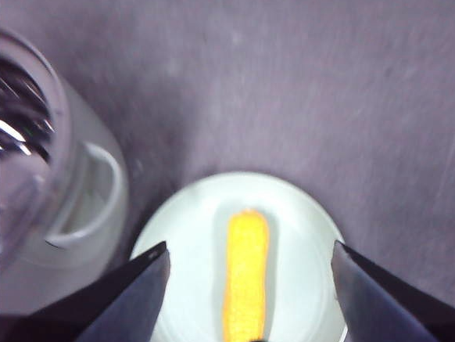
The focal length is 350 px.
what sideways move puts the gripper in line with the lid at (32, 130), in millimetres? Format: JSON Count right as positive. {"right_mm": -215}
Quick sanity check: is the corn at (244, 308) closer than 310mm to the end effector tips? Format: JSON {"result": true}
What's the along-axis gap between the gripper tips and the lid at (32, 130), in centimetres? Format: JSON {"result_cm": 22.8}
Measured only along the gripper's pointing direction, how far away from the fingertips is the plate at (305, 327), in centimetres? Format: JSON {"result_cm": 13.1}
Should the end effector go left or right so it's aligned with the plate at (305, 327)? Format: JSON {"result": "right"}
